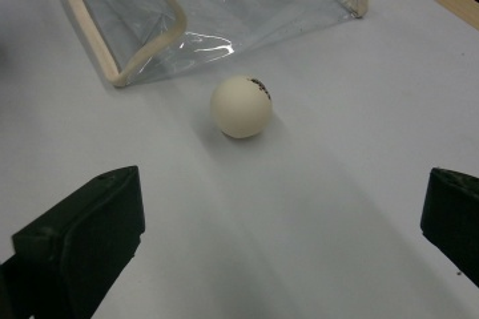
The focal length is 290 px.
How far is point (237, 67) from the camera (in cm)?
23.5
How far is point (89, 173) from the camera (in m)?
0.175
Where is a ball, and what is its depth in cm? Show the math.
Location: (241, 105)
Endpoints: (210, 107), (272, 107)
Apparent span = 272 - 210 = 62 px
Physical span ~ 3.8 cm
Depth = focal length * physical span / apparent span = 290 * 3.8 / 62 = 17.8 cm
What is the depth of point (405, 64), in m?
0.256
